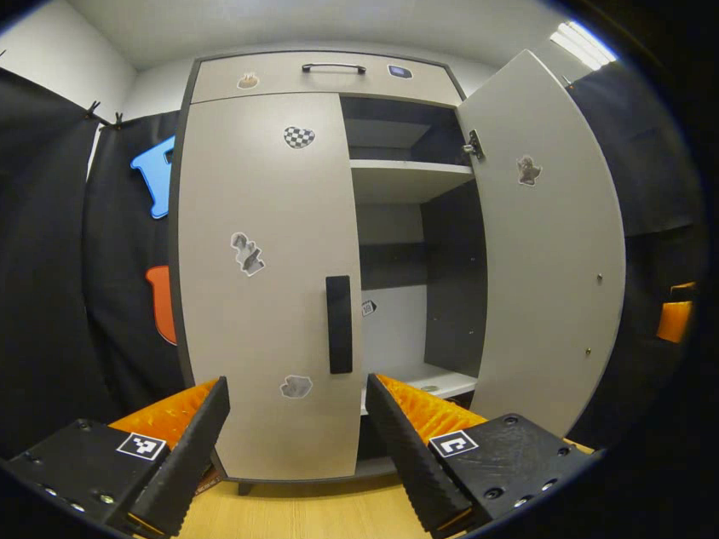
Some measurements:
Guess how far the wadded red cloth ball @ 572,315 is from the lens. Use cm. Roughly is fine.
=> Not in the image
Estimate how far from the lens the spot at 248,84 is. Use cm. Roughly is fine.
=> 33
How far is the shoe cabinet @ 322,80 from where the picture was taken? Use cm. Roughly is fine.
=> 36
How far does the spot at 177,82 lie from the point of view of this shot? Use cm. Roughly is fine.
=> 99
